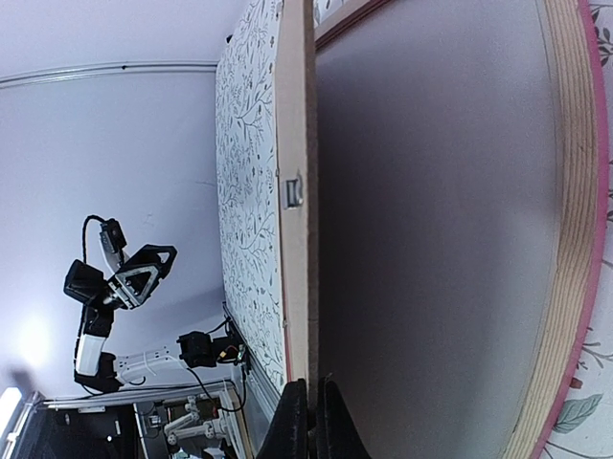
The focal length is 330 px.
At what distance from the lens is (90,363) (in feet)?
1.915

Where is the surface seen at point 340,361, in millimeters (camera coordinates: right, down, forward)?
(32, 133, 306)

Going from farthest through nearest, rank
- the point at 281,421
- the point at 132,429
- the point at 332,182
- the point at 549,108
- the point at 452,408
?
the point at 132,429
the point at 332,182
the point at 452,408
the point at 549,108
the point at 281,421

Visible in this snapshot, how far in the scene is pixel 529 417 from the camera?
121 mm

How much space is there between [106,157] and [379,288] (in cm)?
86.9

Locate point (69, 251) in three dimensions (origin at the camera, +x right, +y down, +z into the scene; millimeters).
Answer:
(-690, 69, 769)

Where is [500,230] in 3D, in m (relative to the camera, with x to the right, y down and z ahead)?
(0.094, 0.001, 0.141)

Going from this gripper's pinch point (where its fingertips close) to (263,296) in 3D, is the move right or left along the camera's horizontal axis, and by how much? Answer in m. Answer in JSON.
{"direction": "left", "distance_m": 0.076}

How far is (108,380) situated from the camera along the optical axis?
64.3cm

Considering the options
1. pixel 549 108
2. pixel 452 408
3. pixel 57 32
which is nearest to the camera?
pixel 549 108

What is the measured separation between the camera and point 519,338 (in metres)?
0.131

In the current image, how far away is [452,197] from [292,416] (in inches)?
5.62

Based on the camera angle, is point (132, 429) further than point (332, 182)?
Yes

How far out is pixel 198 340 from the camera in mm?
741

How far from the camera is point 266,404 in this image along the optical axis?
2.053ft

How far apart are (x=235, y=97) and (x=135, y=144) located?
0.403m

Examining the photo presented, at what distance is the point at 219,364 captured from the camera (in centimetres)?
101.1

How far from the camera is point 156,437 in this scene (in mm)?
1028

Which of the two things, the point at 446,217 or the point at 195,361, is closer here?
the point at 446,217

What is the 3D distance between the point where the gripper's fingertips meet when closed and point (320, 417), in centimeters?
2.0

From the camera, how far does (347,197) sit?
27.1 centimetres

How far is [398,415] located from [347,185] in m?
0.194

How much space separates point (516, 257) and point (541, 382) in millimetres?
64

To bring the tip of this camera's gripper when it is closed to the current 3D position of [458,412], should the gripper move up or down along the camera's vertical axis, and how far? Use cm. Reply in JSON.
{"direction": "down", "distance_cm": 6.3}

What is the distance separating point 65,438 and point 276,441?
1.426 m

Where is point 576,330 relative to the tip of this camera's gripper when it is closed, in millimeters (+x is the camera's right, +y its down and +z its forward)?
(113, -8, 10)

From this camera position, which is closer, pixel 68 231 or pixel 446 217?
pixel 446 217
